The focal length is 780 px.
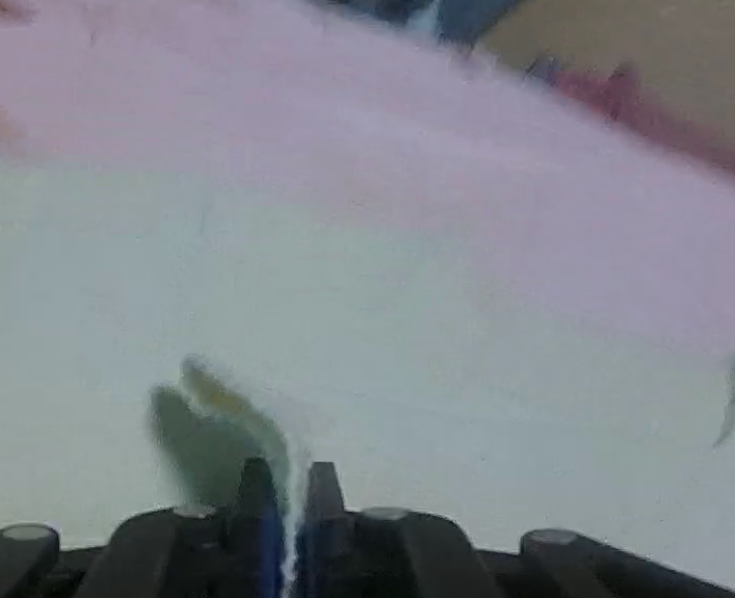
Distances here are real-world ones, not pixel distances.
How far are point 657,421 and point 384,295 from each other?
10.7 centimetres

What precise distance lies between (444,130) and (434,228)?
8.5 cm

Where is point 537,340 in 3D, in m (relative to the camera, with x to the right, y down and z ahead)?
(0.055, 0.013, 0.247)

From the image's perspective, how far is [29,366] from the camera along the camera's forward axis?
14.3 cm

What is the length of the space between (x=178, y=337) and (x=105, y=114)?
0.280ft

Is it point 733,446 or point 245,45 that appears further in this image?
point 245,45

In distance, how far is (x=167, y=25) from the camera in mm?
276

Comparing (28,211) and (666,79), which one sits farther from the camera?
(666,79)

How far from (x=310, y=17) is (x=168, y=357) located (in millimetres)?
240

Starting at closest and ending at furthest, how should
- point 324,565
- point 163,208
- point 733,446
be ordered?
point 324,565 < point 163,208 < point 733,446

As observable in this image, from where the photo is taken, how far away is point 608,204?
0.371 meters

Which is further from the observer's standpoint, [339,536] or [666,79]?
[666,79]

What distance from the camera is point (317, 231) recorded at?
0.228 meters

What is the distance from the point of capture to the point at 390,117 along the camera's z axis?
1.036ft

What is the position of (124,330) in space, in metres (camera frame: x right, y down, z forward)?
(-0.053, 0.007, 0.163)

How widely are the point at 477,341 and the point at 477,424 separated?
3.5cm

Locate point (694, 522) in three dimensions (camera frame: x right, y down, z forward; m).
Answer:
(0.103, 0.069, 0.220)

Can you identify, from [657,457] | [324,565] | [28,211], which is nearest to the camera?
[324,565]

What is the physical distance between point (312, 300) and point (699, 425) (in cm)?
15.5

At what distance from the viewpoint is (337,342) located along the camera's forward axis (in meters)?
0.196

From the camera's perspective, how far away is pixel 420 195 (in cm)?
27.8

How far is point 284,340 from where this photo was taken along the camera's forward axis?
0.611ft

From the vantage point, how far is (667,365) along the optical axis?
28.3cm
